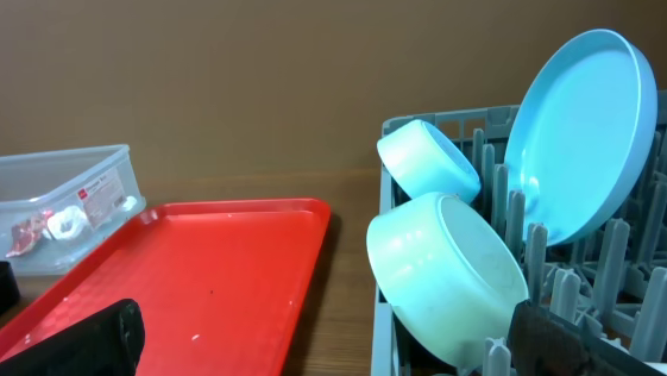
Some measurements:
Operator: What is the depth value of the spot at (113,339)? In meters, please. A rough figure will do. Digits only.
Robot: 0.08
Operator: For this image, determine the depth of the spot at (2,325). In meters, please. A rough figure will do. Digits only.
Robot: 0.40
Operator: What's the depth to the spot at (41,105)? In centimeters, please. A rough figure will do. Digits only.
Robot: 69
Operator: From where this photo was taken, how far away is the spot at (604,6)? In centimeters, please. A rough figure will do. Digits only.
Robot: 48
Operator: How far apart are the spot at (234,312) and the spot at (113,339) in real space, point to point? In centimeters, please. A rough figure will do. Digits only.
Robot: 31
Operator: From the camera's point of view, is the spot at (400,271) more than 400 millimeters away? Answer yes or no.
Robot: No.
